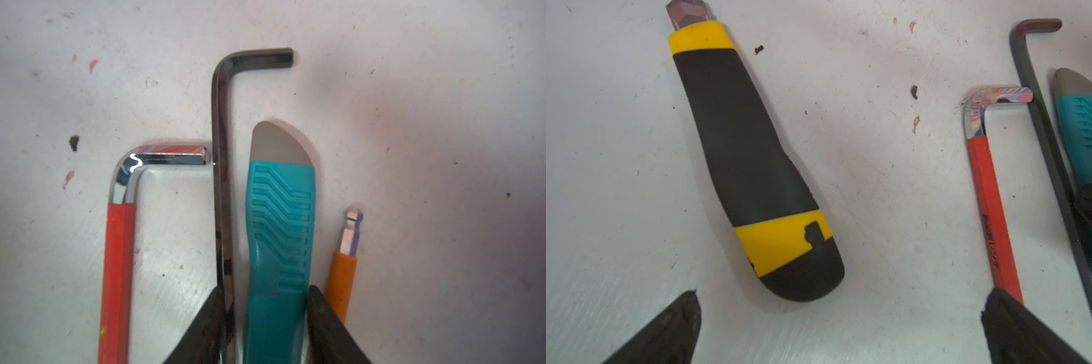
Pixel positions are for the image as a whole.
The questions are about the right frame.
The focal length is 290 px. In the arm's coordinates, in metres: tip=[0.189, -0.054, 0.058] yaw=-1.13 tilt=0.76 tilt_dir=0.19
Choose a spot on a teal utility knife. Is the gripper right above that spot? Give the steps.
Teal utility knife: pixel (1091, 142)
Spot straight below the gripper: (817, 288)
Gap right in the picture: about 0.176 m
Gap up in the picture: about 0.074 m
Picture right, in the arm's axes = (cos(yaw), sin(yaw)) = (cos(-1.13), sin(-1.13)) = (0.427, -0.904)
Picture up, in the arm's axes = (-sin(yaw), cos(yaw)) = (0.904, 0.427)
Move = gap right * picture right + gap up * picture up = 0.176 * (0.427, -0.904) + 0.074 * (0.904, 0.427) = (0.142, -0.128) m
New position = tip + move = (0.189, -0.054) + (0.142, -0.128) = (0.331, -0.182) m
Distance to move = sqrt(0.142^2 + (-0.128)^2) = 0.191 m
Lined up (within 0.02 m)? 0.191 >= 0.02, so no
